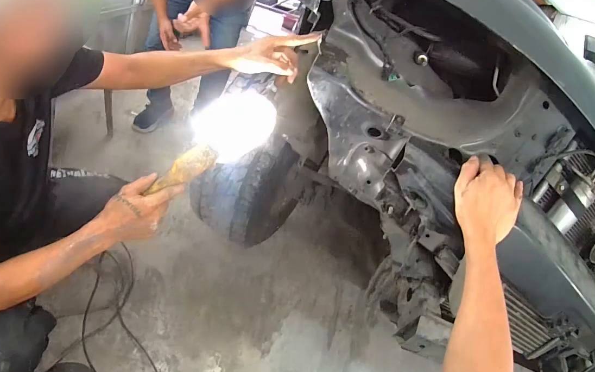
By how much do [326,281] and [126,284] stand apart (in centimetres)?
72.3

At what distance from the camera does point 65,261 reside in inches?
16.36

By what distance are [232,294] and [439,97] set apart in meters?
0.827

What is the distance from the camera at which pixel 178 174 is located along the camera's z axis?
1.689 feet

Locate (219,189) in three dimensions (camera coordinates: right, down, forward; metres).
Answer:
(-0.203, 0.008, 0.852)

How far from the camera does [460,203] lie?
1.331ft

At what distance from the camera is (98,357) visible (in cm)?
66.2

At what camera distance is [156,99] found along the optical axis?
1520mm

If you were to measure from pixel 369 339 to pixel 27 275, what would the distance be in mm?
1103

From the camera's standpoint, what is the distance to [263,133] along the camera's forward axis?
784mm

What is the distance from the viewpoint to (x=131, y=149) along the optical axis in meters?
1.302

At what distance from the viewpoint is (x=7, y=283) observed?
0.343 m

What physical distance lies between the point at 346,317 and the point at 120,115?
1.433 meters

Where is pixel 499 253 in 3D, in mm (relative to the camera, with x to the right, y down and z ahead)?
(400, 107, 552)

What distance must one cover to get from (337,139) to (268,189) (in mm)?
301

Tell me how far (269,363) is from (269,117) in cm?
69.3

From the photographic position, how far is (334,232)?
1.459 m

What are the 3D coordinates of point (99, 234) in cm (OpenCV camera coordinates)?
(-30.4, 6.8, 44.4)
